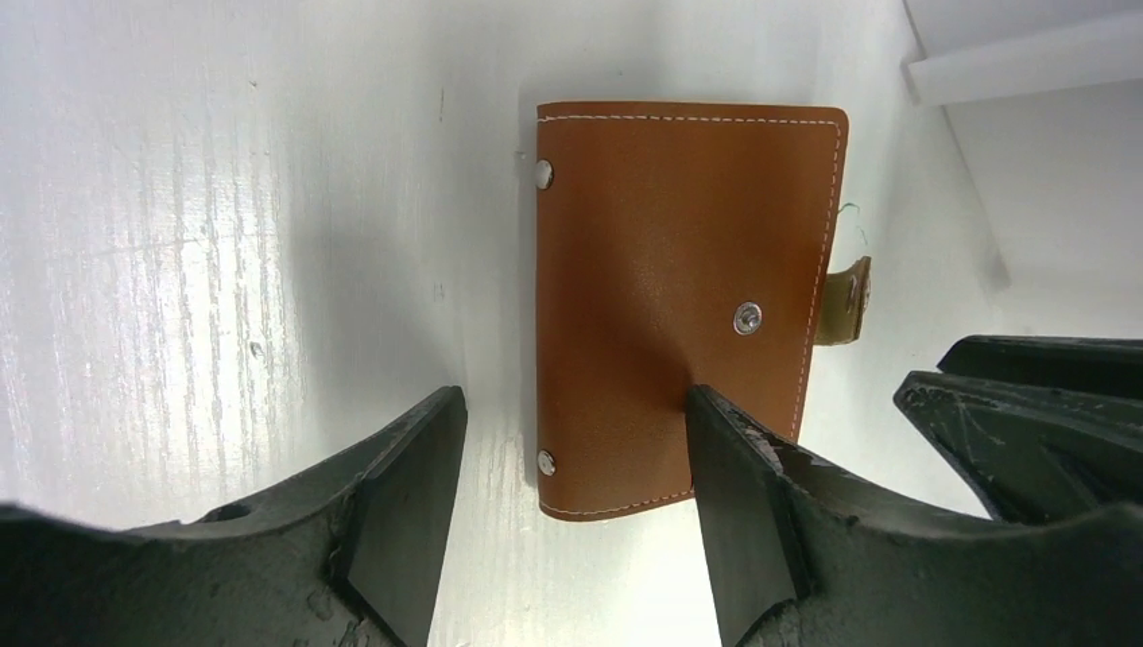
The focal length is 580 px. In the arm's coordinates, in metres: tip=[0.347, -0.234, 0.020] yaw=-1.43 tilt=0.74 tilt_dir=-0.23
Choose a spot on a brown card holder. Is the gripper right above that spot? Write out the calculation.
Brown card holder: at (688, 198)
Spot straight below the gripper: (573, 398)
Gap right in the picture ≈ 0.026 m
Gap up in the picture ≈ 0.050 m
Picture right, in the arm's axes = (cos(yaw), sin(yaw)) = (cos(-1.43), sin(-1.43)) = (0.140, -0.990)
Picture up, in the arm's axes = (-sin(yaw), cos(yaw)) = (0.990, 0.140)
Move = gap right * picture right + gap up * picture up = 0.026 * (0.140, -0.990) + 0.050 * (0.990, 0.140) = (0.053, -0.019) m
Target = tip + move = (0.347, -0.234) + (0.053, -0.019) = (0.400, -0.253) m
Distance to move = sqrt(0.053^2 + (-0.019)^2) = 0.056 m
Lined up (within 0.02 m)? 0.056 >= 0.02, so no
